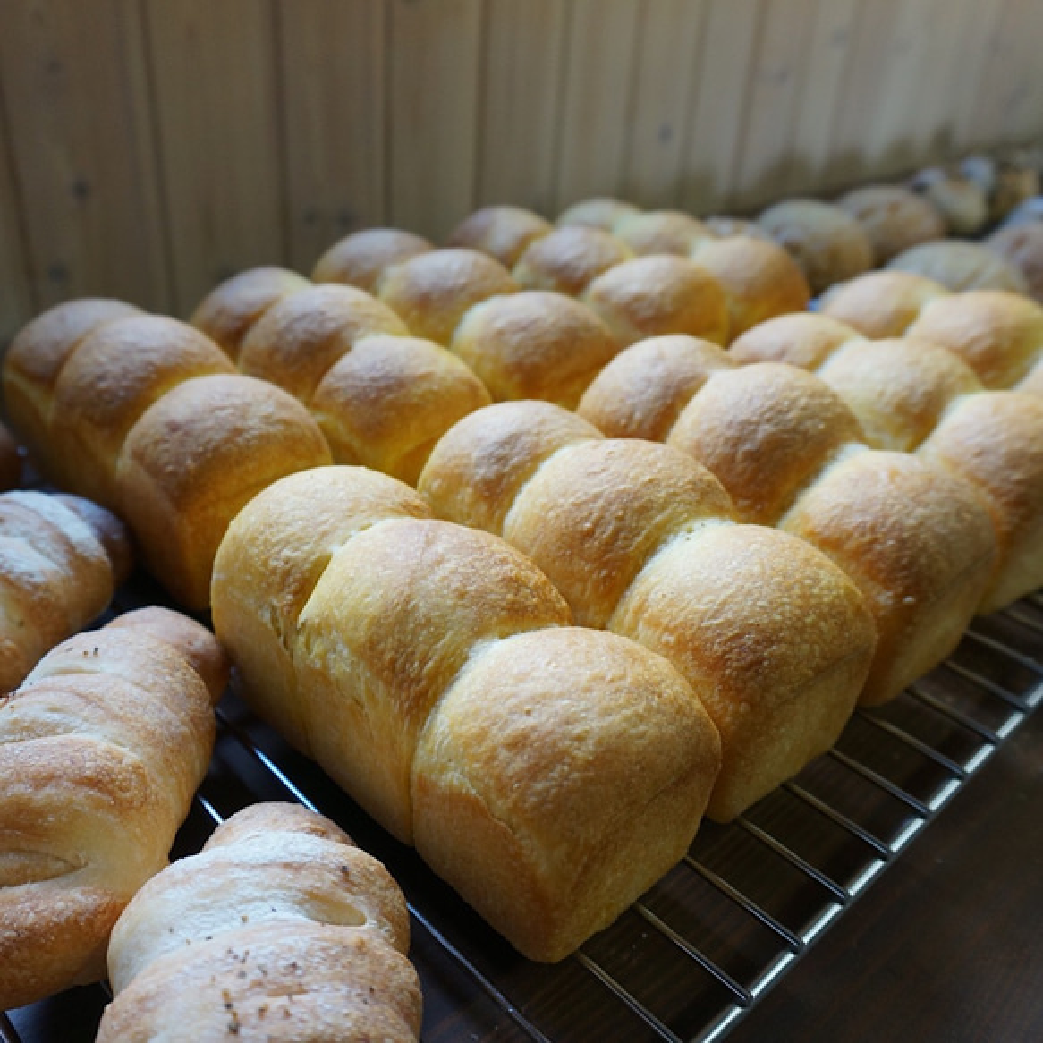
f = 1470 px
Looking at the picture, what's the actual width of the mini pull-apart bread loaf located at [464, 702]? Round it. Don't use digits. eight centimetres
How far away does the mini pull-apart bread loaf located at [464, 702] sit from the point where this was shot? Round it. Don't use digits. forty-one centimetres
